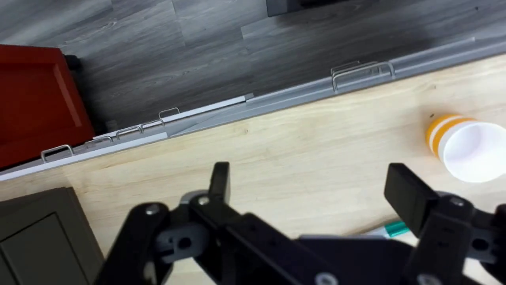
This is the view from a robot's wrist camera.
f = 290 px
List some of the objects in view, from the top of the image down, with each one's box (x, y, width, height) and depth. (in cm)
red cabinet: [0, 45, 94, 123], 140.4 cm
white and orange cup: [426, 114, 80, 69], 36.4 cm

